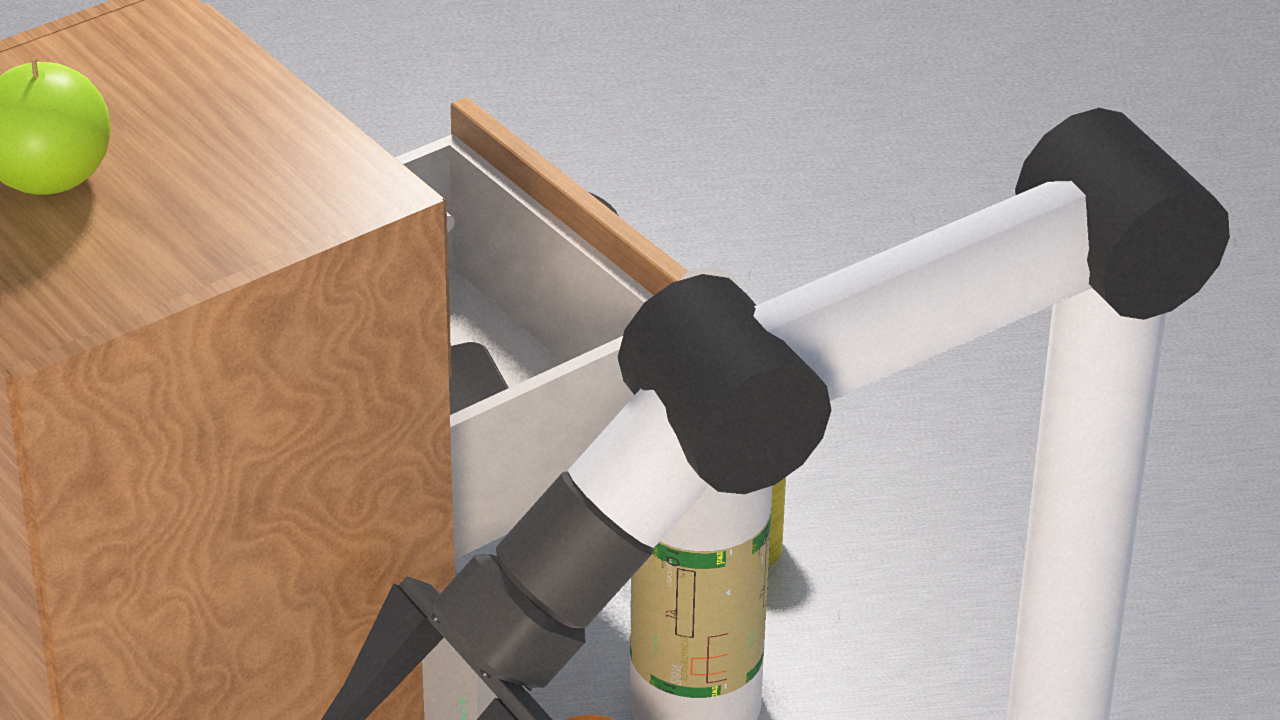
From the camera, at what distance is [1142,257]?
1.343 meters

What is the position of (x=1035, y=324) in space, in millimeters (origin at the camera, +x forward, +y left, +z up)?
(2128, -262, 24)

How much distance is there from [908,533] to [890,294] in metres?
0.654

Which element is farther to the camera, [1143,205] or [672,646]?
[672,646]

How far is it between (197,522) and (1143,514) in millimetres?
666

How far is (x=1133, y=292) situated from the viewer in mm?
1354

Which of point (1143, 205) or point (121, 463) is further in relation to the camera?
point (121, 463)

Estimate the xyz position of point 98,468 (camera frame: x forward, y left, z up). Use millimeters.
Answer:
(1513, 255, -51)

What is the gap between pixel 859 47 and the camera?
2.388m

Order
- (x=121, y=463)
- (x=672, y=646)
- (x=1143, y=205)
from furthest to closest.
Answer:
(x=672, y=646), (x=121, y=463), (x=1143, y=205)

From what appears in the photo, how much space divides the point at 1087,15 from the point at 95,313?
1.132m

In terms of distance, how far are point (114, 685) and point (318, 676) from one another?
0.432 feet

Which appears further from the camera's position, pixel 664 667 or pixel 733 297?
pixel 664 667

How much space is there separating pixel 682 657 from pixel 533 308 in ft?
0.768

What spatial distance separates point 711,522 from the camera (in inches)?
67.41

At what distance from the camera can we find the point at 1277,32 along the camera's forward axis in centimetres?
241.2

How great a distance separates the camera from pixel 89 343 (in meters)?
1.473

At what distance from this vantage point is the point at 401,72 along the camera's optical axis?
7.724 ft

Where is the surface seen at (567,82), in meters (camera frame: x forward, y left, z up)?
(2.347, 0.053, 0.203)

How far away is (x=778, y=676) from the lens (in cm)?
186.5

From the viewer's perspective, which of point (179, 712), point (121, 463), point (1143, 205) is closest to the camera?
point (1143, 205)

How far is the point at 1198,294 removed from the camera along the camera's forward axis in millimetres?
2156

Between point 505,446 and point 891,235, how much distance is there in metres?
0.562
